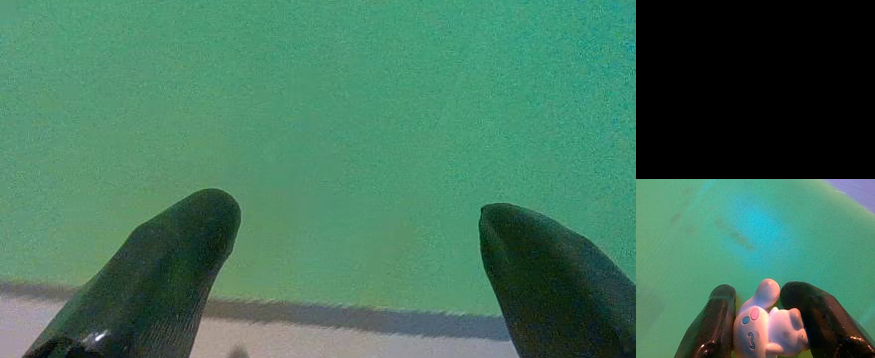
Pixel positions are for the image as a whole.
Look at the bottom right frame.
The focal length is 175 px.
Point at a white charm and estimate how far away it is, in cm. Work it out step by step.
Pixel: (768, 336)
Edge pixels: (735, 319), (808, 347)
Size in the image = √((808 − 735)² + (347 − 319)²) = 78 px
True size ≈ 3.5 cm
Depth = focal length × true size ÷ size in the image = 175 × 3.5 ÷ 78 = 7.9 cm
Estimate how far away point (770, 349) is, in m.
0.076
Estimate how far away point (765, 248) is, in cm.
11.6
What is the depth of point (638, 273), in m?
0.121
